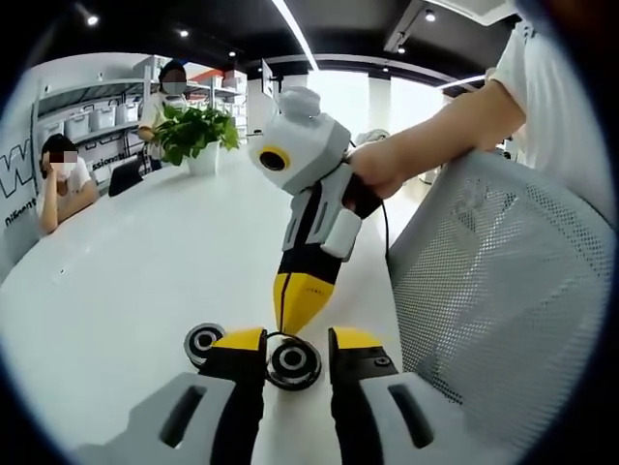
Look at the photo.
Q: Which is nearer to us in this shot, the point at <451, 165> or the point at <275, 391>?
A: The point at <275, 391>.
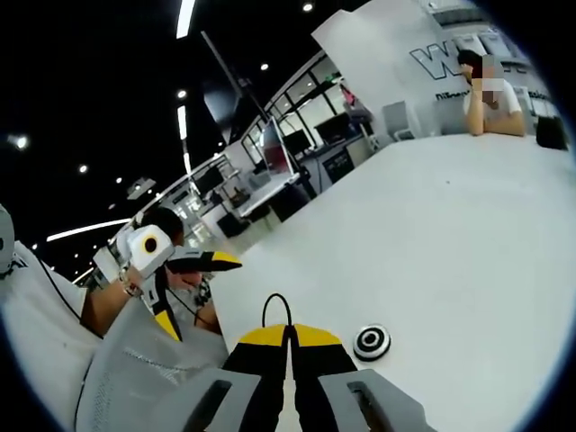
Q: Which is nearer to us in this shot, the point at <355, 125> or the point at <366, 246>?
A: The point at <366, 246>.
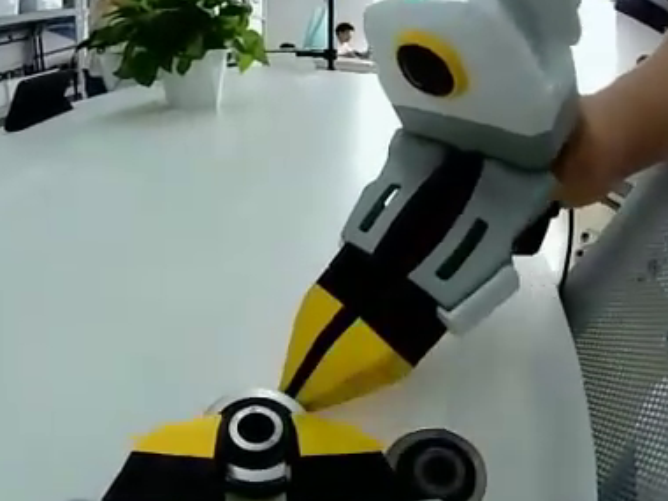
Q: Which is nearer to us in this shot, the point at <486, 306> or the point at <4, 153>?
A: The point at <486, 306>.
